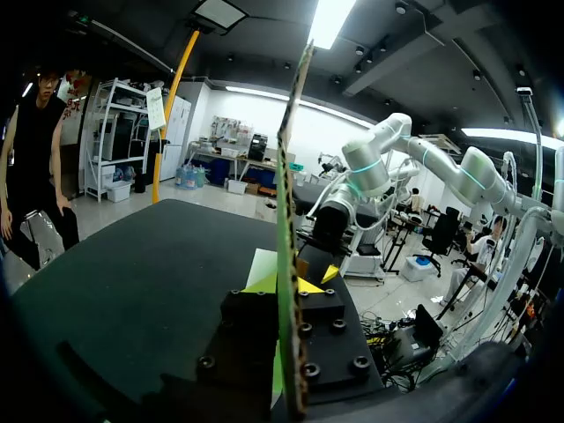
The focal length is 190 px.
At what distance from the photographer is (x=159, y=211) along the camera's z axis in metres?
0.561

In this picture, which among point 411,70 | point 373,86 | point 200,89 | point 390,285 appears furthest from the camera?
point 200,89

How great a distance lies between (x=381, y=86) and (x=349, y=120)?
143.5 cm

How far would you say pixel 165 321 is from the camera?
0.673 ft

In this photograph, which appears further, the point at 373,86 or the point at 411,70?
the point at 373,86

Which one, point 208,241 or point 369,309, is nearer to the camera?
point 208,241

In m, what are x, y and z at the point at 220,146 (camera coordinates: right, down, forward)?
(-1.679, -1.599, 4.599)

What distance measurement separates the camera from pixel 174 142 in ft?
11.701

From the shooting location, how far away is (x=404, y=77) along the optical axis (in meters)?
2.469

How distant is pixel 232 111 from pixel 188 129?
4.293 feet

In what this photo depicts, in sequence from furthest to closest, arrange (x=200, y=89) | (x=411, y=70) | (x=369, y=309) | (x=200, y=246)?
(x=200, y=89)
(x=411, y=70)
(x=369, y=309)
(x=200, y=246)

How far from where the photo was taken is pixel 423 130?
13.285 feet

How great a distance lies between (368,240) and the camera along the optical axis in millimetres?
1899

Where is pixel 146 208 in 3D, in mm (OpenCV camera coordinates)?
(-502, 7, 549)

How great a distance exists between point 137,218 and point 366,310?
1.715m

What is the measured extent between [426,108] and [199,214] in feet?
17.280

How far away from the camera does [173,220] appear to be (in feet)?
1.735

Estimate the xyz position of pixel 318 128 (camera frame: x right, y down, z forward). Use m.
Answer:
(0.927, -2.084, 4.588)

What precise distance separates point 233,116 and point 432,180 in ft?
20.971

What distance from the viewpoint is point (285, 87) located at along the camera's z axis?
3941 millimetres

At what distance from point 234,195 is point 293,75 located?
3309 mm

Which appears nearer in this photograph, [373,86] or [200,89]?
[373,86]

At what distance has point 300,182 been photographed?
2.190m
